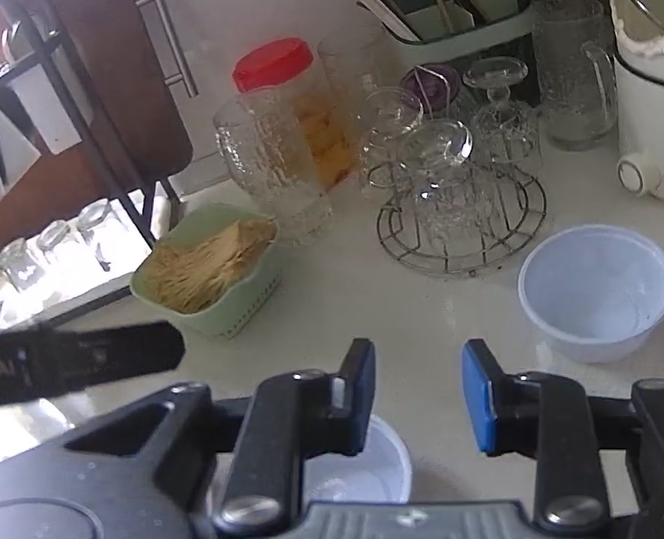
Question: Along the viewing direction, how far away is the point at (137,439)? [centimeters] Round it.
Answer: approx. 8 centimeters

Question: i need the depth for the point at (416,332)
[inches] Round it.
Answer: approx. 18 inches

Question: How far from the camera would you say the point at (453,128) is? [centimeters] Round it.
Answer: approx. 40 centimeters

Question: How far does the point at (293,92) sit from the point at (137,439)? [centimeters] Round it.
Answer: approx. 53 centimeters

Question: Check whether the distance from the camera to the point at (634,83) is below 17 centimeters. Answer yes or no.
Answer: no

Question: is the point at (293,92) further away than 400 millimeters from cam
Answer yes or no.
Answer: yes

